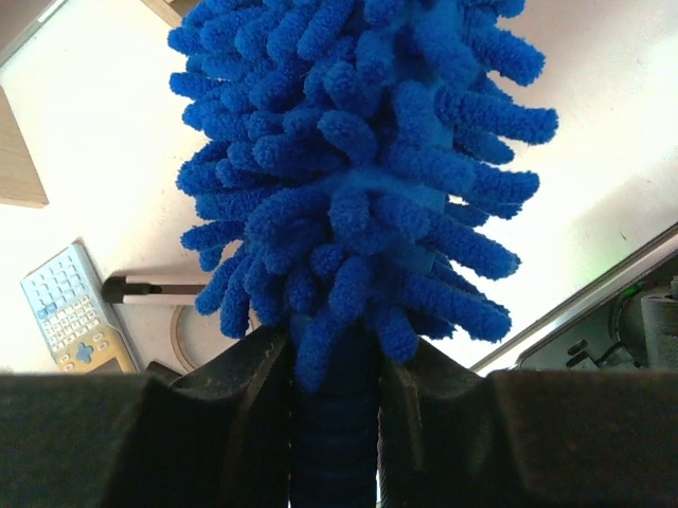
> Is the spot at pixel (x=123, y=266) farther from the camera than the spot at pixel (x=567, y=115)?
Yes.
> Guess how far the spot at pixel (x=441, y=56) is from the lens. Report lengths in centimeters. Tell me briefly.
It's 8.6 cm away.
> Tell me if the spot at pixel (x=285, y=125) is nearer to the camera than 12 cm.
Yes.
> Please tell me the depth of the spot at pixel (x=373, y=303) as seen from the camera. Report lengths in centimeters. Tell me briefly.
It's 10.0 cm away.
